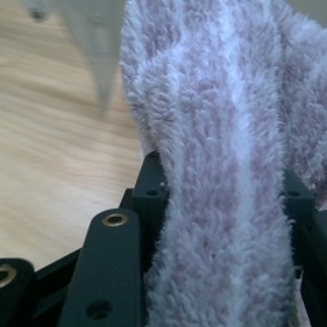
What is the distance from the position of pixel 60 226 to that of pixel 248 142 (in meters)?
0.122

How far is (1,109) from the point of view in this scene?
22.9 centimetres

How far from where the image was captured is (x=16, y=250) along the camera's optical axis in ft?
0.505

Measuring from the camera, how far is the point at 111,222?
74mm

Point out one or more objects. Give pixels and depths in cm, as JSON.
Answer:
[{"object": "cloth", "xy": [218, 103], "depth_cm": 8.2}]

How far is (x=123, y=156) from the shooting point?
0.197m

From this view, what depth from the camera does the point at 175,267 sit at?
69 millimetres

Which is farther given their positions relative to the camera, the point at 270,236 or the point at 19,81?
the point at 19,81

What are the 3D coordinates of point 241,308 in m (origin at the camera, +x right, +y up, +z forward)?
(0.017, -0.031, 0.062)

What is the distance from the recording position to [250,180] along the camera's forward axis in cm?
7.3

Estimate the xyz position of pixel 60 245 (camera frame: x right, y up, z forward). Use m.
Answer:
(-0.052, -0.042, 0.155)

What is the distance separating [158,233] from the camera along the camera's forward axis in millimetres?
79

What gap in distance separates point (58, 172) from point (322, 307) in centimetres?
16.3

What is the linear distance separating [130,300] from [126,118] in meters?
0.183

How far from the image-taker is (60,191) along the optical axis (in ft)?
0.584

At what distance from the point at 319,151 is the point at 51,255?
132mm

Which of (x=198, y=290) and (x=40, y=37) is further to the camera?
(x=40, y=37)
